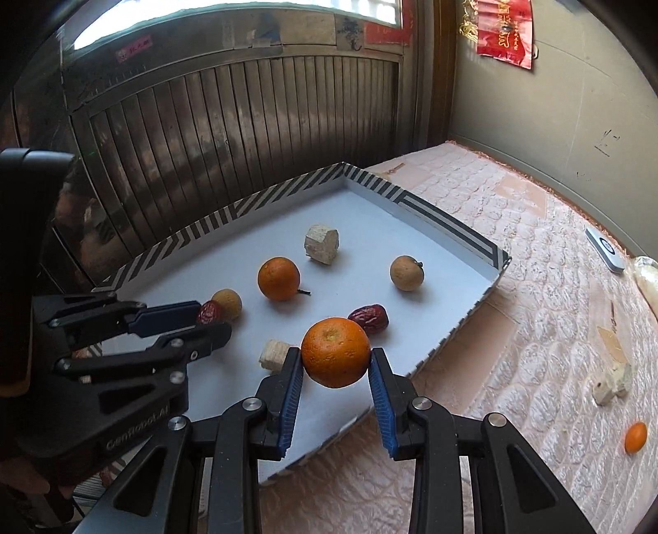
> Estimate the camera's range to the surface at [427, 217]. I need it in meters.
Its depth is about 0.228 meters.
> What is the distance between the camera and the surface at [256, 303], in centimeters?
Close to 19.5 centimeters.
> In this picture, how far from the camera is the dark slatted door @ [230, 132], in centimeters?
It's roughly 28.9 centimeters from the lens.
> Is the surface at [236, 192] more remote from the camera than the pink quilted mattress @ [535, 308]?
Yep
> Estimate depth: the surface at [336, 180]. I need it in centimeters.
That's 29.5 centimeters.
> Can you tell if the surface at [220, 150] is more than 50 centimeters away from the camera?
Nope
